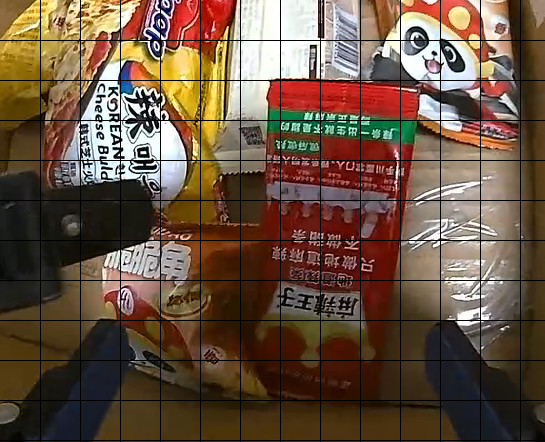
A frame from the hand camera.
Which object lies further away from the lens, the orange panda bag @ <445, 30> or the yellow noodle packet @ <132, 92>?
The yellow noodle packet.
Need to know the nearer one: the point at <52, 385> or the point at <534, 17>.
The point at <52, 385>.
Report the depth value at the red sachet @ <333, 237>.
16 cm.
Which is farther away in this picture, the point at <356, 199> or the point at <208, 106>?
The point at <208, 106>.
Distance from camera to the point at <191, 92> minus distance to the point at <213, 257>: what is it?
4 cm.
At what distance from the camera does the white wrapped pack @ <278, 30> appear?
17 cm.
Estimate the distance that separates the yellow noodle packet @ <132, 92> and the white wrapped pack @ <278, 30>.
7 cm.
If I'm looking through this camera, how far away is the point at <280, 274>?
17 cm.
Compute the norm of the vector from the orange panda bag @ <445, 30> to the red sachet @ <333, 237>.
10 cm.
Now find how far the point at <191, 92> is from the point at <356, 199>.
9 cm.
